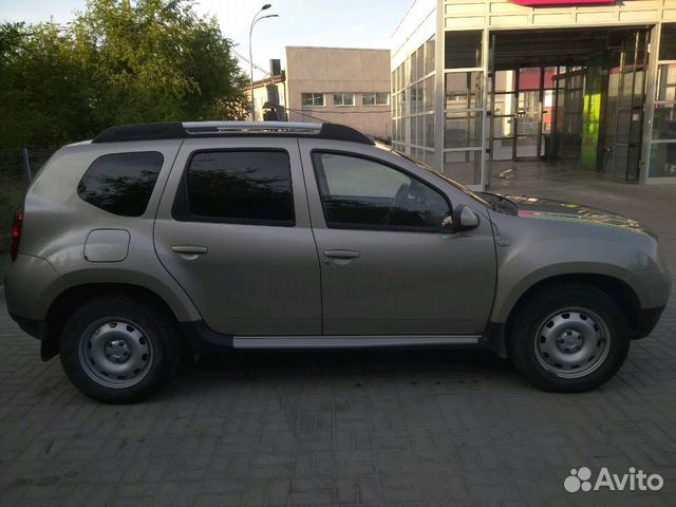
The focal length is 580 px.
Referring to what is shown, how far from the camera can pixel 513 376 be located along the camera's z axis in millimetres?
4234

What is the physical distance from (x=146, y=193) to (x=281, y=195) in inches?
34.8

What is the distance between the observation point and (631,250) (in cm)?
376

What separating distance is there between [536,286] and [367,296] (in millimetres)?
1118

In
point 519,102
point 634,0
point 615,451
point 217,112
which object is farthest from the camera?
point 519,102

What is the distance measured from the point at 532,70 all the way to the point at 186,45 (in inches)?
559

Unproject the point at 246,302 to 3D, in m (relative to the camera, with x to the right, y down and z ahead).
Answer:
(-0.60, 0.32, 3.79)

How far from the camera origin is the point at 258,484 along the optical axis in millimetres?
3000

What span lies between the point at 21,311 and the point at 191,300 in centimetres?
112

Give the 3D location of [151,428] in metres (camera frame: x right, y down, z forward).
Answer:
(-1.16, 1.09, 3.60)

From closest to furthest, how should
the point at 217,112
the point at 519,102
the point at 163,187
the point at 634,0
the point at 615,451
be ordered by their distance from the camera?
the point at 615,451, the point at 163,187, the point at 634,0, the point at 217,112, the point at 519,102

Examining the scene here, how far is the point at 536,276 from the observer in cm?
371

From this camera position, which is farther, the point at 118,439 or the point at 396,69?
the point at 396,69

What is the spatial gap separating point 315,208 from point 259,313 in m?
0.78

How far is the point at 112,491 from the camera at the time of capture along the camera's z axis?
9.73ft

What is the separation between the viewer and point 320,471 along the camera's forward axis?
310cm

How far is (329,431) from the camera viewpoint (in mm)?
3502

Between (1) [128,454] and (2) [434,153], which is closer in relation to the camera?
(1) [128,454]

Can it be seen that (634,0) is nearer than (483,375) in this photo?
No

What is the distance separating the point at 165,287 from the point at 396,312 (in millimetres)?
1504

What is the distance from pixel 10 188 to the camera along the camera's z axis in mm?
8305

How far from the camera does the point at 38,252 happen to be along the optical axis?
3.72m

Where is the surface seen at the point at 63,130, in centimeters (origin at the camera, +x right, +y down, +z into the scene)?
(-682, -306, 1444)
